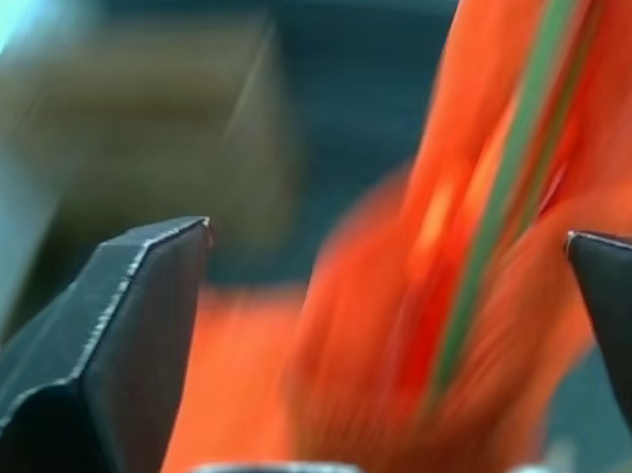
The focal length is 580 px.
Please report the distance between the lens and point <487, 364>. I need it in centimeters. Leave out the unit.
10.7
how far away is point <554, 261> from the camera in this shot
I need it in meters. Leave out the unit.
0.106
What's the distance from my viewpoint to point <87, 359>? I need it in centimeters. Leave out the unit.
6.3
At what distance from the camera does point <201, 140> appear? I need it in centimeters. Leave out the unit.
84.7
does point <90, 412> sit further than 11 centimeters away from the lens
No.
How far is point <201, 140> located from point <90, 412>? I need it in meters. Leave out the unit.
0.814
